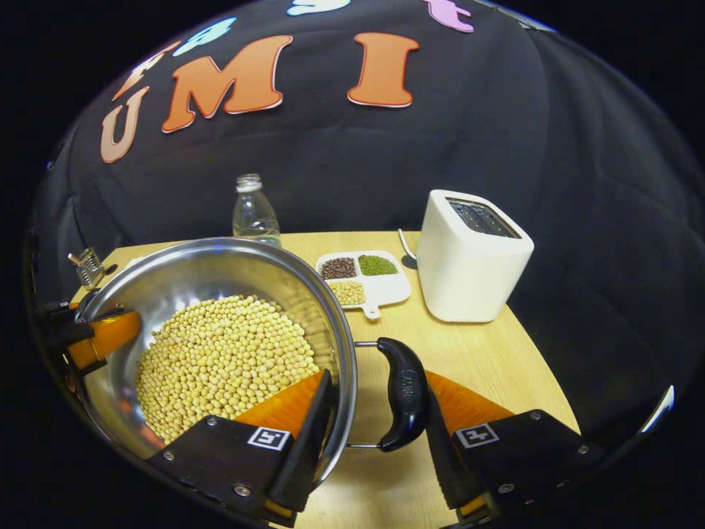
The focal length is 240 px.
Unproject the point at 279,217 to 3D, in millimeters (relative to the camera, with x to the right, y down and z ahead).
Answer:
(-204, -150, 623)

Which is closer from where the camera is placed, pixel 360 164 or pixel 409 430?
pixel 409 430

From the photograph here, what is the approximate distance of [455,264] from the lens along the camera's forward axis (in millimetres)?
275

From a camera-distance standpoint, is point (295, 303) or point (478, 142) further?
point (478, 142)

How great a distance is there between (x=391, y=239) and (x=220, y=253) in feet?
1.447

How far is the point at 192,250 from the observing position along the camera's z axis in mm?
185

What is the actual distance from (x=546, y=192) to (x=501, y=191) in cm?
16.5

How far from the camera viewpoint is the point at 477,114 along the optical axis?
44.9cm

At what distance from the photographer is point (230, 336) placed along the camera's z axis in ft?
0.562

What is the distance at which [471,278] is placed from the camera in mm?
273

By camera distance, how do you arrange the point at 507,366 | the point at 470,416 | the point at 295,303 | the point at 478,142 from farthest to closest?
the point at 478,142
the point at 507,366
the point at 295,303
the point at 470,416

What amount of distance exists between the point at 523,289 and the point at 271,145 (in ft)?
3.040

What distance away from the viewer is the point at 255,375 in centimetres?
14.7

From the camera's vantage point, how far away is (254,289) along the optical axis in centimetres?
20.2

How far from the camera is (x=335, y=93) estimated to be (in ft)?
1.390

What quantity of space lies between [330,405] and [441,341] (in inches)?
9.38

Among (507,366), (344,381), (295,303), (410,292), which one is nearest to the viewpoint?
(344,381)

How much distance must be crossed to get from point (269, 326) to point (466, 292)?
24.5 cm

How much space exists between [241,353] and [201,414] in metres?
0.069

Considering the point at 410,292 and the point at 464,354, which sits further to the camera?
the point at 410,292

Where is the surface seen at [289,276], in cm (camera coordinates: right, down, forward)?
(-4.7, 1.0, 17.0)

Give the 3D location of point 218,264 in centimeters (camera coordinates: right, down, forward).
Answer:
(-12.5, 0.0, 19.4)

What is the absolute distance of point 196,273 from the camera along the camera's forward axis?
192mm
